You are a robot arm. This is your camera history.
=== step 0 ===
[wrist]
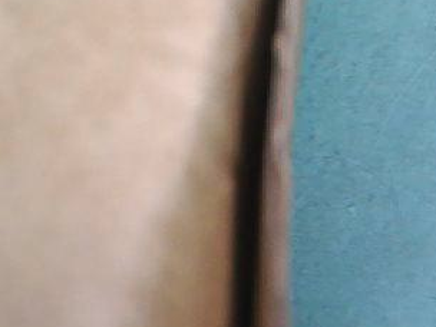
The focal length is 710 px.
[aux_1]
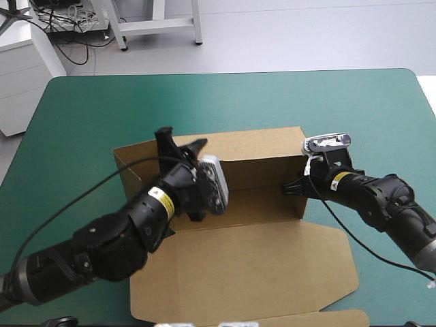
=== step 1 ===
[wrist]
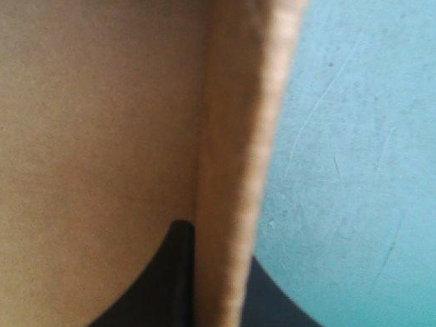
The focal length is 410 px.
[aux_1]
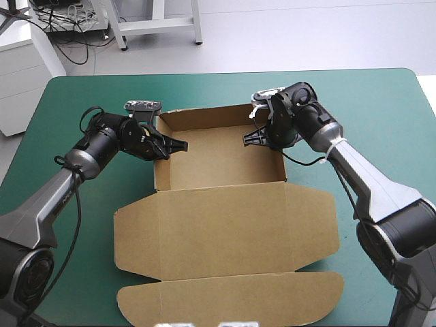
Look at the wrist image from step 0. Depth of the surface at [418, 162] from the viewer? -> Maybe 286 mm.
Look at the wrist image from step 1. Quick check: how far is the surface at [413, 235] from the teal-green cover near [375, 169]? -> It's about 42 mm.
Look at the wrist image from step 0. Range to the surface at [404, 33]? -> The depth is 311 mm.
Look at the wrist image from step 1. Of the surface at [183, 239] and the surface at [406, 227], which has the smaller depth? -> That would be the surface at [183, 239].
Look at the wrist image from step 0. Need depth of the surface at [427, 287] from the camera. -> Maybe 266 mm.
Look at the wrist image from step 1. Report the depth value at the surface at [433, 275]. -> Its depth is about 238 mm.
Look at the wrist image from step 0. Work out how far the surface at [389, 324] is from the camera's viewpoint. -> I'd say 262 mm.
